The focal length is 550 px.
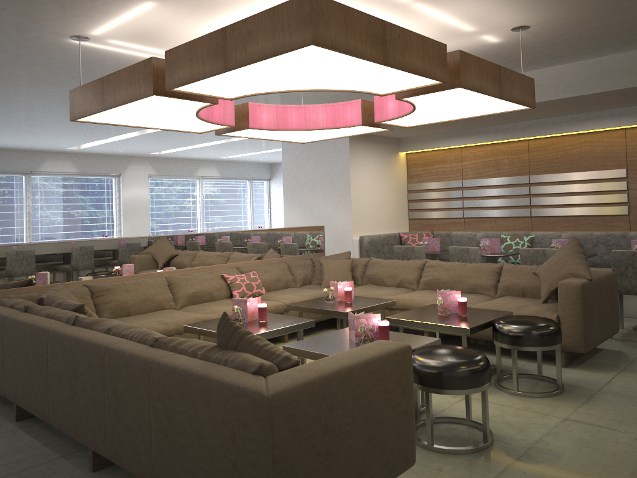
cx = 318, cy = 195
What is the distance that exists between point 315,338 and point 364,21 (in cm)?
186

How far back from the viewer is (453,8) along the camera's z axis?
3.66 m

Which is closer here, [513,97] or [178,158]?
[513,97]

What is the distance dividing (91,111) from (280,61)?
1.77 metres

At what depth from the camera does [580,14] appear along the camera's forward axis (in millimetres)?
3865

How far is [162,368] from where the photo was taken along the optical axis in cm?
209

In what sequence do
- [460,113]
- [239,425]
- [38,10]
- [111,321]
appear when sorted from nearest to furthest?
[239,425] → [111,321] → [38,10] → [460,113]

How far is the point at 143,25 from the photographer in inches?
149

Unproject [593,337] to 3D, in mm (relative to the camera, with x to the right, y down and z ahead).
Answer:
(1951, 1003, 3906)

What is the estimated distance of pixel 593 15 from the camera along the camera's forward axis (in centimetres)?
389

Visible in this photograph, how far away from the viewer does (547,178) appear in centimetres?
658

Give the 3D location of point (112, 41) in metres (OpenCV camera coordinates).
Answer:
(-1.54, -1.15, 4.10)

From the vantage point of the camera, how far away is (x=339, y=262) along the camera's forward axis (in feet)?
18.8

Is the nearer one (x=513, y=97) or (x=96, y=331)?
(x=96, y=331)

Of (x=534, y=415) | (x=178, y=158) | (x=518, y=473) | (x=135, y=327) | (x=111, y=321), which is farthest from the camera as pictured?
(x=178, y=158)

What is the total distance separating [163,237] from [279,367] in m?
3.25

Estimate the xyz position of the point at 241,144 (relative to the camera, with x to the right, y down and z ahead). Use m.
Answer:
(-1.45, -0.97, 10.38)

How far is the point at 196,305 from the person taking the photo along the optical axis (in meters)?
4.80

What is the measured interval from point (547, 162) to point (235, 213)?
351 inches

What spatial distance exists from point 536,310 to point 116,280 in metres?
3.39

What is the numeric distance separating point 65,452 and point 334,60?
2.39 meters

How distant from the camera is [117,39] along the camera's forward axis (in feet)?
13.3

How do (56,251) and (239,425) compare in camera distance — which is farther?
(56,251)
